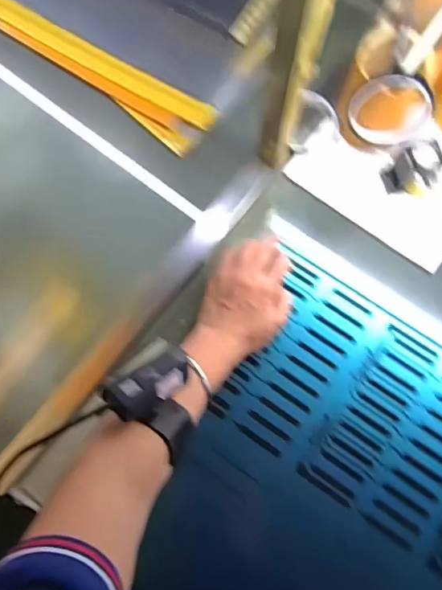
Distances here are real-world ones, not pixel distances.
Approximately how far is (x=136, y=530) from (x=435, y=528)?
0.328 m

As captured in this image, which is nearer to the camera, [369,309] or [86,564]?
[86,564]

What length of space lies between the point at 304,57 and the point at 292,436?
1.216ft

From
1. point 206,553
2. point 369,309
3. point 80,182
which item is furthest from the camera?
point 80,182

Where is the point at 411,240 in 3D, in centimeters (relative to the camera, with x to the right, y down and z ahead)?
(23.2, -6.5, 56.3)

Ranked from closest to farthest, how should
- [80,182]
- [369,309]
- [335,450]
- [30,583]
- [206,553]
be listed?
[30,583] < [335,450] < [369,309] < [206,553] < [80,182]

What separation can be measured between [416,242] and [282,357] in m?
0.221

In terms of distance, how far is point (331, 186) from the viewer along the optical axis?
597 millimetres

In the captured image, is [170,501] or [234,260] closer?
[234,260]

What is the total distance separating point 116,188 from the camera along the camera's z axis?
31.08 inches

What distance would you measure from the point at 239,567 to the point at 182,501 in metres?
0.113

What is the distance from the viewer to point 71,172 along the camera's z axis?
2.508ft

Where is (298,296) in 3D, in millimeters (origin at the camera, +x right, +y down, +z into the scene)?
(90, 2, 534)

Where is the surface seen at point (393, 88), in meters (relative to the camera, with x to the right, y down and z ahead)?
(0.182, -0.217, 0.500)

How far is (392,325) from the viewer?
53.0 cm

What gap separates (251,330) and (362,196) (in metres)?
0.241

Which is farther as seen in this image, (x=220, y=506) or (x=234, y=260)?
(x=220, y=506)

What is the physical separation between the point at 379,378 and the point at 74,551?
14.69 inches

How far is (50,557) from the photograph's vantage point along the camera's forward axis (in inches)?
9.31

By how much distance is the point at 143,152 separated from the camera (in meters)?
0.954

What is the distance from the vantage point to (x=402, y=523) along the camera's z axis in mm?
461

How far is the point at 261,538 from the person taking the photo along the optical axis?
58.2cm

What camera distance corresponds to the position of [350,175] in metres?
0.595
